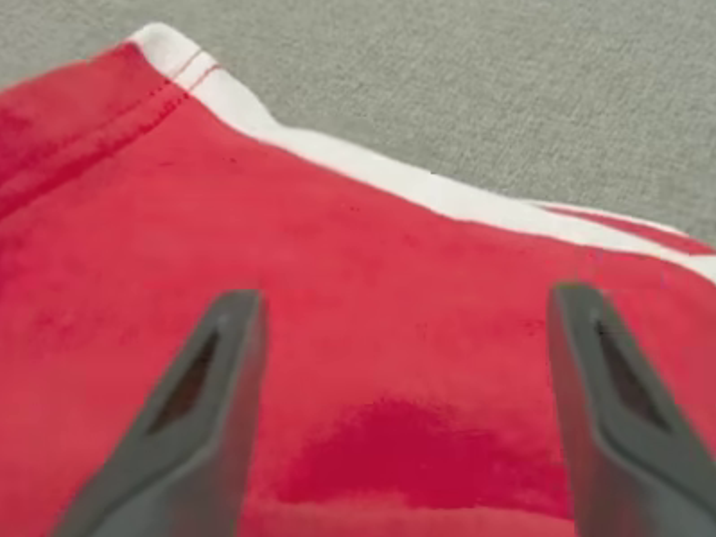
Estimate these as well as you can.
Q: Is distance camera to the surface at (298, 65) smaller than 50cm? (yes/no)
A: yes
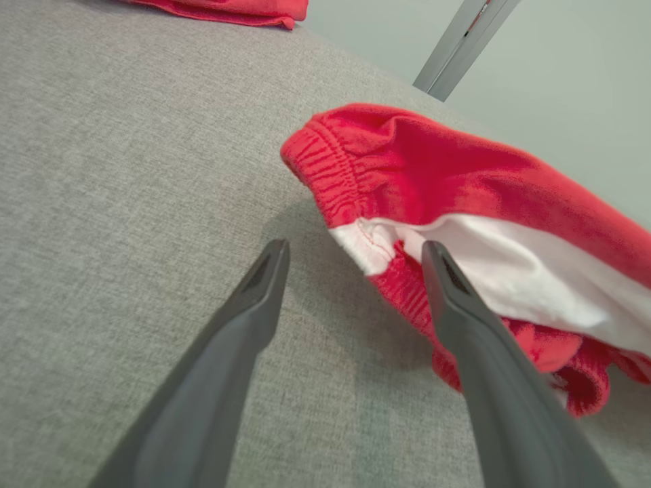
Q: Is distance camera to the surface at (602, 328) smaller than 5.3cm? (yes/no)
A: no
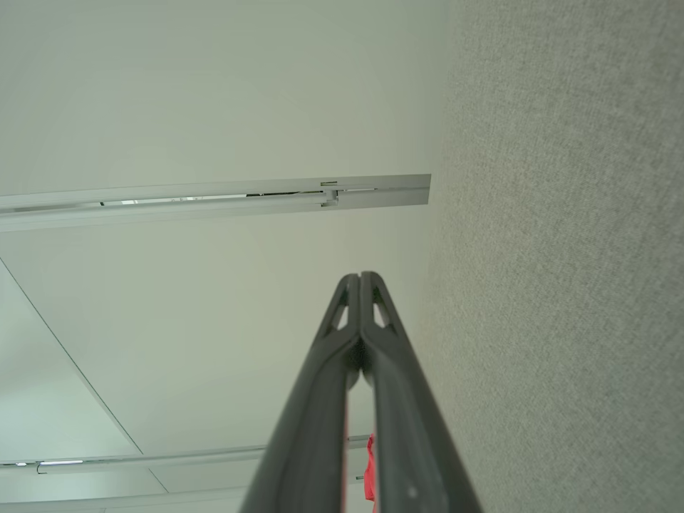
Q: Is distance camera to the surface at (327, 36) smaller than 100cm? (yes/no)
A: yes
